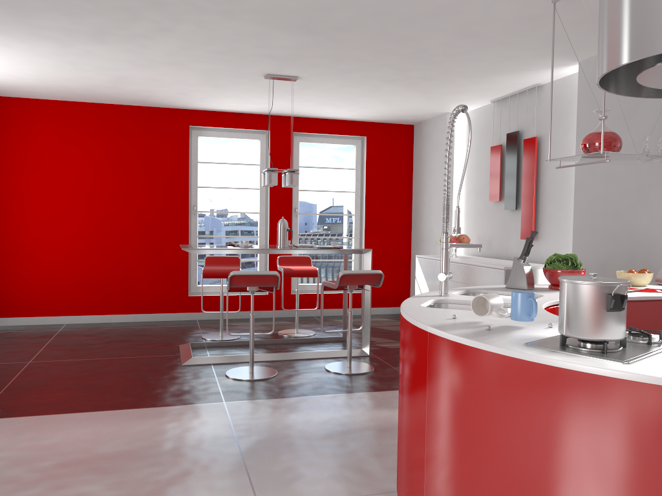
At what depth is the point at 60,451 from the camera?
3.04 meters

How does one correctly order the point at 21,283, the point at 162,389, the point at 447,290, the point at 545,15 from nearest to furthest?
the point at 447,290, the point at 545,15, the point at 162,389, the point at 21,283

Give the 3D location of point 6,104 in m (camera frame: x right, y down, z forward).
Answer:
(-3.66, -1.62, 6.46)

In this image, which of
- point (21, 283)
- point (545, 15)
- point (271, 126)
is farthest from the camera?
point (271, 126)

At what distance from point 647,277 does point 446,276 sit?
4.76 ft

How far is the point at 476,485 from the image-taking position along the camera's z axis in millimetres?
1749

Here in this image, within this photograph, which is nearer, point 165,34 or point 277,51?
point 165,34

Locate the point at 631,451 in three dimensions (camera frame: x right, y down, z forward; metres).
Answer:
(0.73, 0.50, 1.40)

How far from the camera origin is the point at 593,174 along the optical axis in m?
4.56

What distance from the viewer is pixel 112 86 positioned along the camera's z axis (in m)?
5.87

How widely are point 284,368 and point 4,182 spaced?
4.09 meters

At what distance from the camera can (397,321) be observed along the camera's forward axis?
23.9ft

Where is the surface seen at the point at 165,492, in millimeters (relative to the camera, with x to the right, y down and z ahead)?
(-752, 1109, 2599)

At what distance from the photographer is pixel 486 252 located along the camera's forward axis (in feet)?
21.2

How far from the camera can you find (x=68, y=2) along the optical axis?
362 centimetres

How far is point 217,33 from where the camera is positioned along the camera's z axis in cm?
418

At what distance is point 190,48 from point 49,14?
3.44ft

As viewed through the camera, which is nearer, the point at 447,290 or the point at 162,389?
the point at 447,290

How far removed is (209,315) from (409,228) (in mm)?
2919

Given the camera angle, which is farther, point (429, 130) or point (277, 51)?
point (429, 130)

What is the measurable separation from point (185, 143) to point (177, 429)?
4.42 meters

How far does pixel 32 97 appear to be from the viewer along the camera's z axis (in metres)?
6.50

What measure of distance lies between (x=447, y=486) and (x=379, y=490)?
34.0 inches
